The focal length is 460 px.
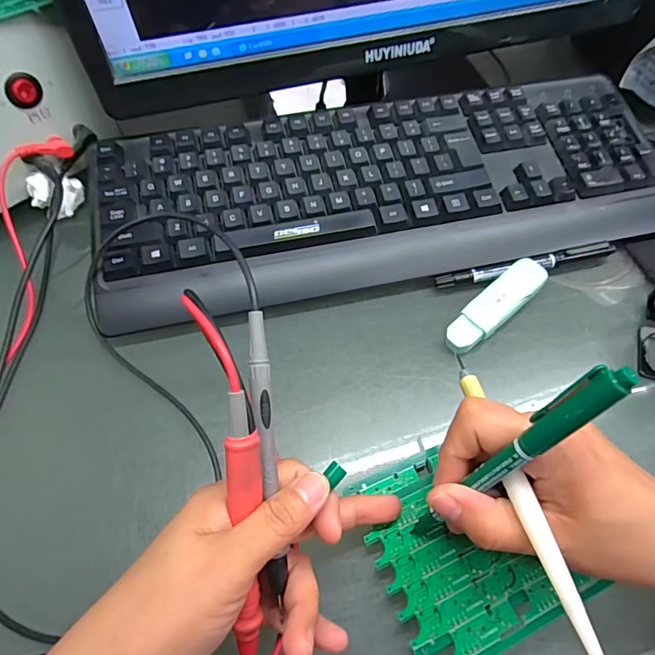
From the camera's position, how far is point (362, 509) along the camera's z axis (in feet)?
0.761

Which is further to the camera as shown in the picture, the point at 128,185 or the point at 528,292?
the point at 128,185

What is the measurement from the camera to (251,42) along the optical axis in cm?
34.6

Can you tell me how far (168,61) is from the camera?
1.116ft

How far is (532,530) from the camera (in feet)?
0.597

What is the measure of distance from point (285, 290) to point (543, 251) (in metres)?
0.192

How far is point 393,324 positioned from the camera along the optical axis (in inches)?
12.83

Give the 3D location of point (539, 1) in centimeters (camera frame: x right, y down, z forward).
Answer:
(17.0, -25.9, 37.9)

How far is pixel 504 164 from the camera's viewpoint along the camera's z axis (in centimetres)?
36.5

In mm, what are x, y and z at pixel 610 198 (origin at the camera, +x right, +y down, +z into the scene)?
(222, -101, 359)

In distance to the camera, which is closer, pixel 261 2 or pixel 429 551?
pixel 429 551

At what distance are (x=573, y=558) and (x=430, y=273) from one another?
0.206 m

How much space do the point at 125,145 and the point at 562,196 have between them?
13.12 inches

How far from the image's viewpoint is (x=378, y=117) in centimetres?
38.0

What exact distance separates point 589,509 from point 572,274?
0.218 m

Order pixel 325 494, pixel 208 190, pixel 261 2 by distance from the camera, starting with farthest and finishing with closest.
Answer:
pixel 261 2 > pixel 208 190 > pixel 325 494

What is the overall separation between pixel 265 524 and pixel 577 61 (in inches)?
21.98

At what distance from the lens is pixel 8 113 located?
342mm

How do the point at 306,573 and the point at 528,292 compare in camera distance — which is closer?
the point at 306,573

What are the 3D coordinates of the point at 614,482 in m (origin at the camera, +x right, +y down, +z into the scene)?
(0.117, 0.063, 0.180)

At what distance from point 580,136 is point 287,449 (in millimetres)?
337

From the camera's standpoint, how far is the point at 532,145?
0.376m

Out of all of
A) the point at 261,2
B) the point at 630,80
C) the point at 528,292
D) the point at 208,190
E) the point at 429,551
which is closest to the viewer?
the point at 429,551
